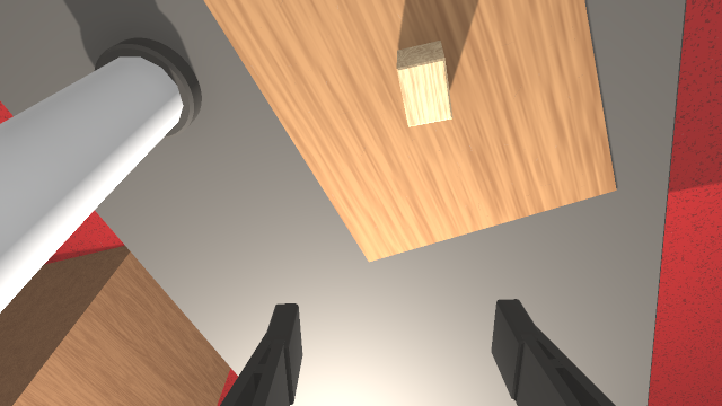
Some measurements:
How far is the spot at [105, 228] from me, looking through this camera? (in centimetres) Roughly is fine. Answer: 150 centimetres.
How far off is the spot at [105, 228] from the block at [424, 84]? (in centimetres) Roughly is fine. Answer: 153 centimetres.
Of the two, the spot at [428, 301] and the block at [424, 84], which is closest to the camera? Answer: The block at [424, 84].
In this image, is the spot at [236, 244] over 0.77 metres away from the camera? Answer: No.
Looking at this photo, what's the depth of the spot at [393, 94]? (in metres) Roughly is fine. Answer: 0.38 metres.
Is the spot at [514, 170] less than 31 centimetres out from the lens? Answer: No.
